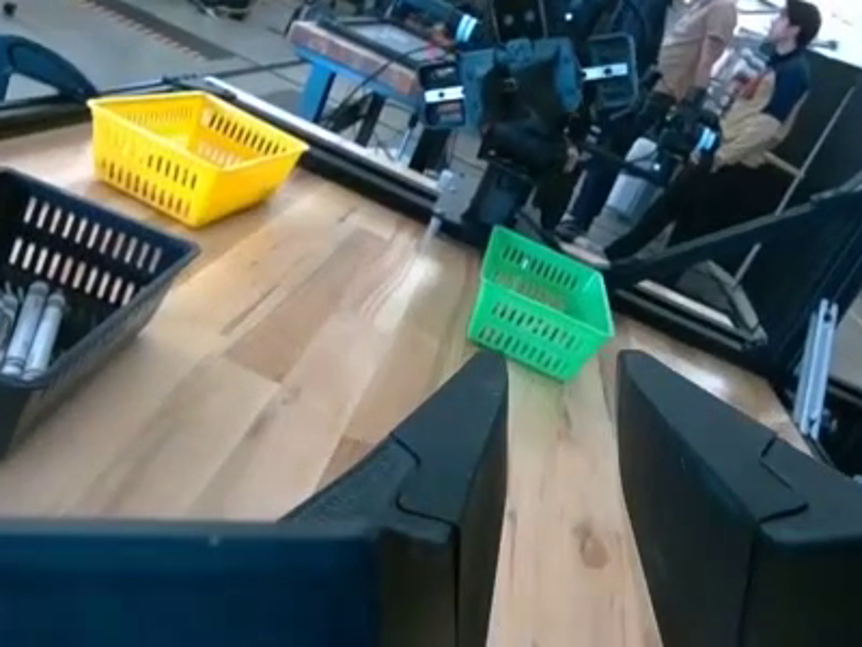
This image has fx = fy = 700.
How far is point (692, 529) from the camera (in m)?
0.074
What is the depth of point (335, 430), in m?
0.386
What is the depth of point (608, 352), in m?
0.662
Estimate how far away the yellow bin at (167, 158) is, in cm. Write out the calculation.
True span ≈ 14.5 cm
Opposite edges: (89, 102), (267, 194)
Apparent span = √((267 - 89)² + (194 - 102)²) = 200 px
Depth = focal length · true span / apparent span = 700 · 14.5 / 200 = 50.8 cm
